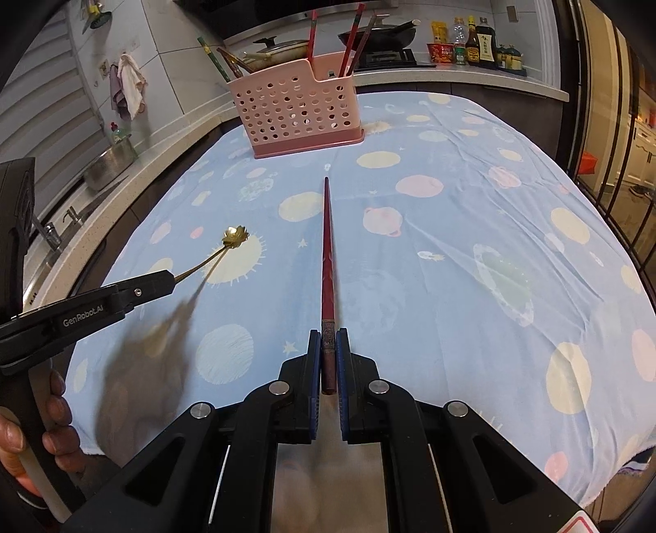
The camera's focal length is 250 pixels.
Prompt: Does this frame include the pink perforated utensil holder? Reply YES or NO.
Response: YES.

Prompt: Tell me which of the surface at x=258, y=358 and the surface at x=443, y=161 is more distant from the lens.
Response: I'd go with the surface at x=443, y=161.

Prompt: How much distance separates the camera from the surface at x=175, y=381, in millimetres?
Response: Maybe 150 mm.

